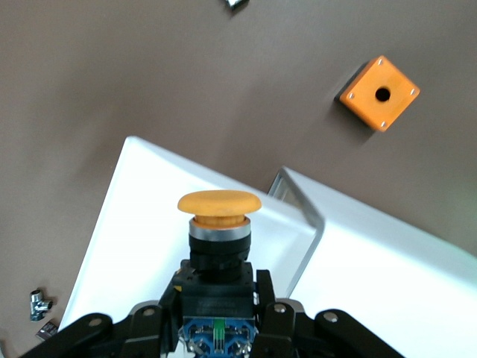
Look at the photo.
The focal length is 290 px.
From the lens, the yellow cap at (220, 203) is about 13.1 centimetres away.
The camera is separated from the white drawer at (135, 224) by 29.6 centimetres.
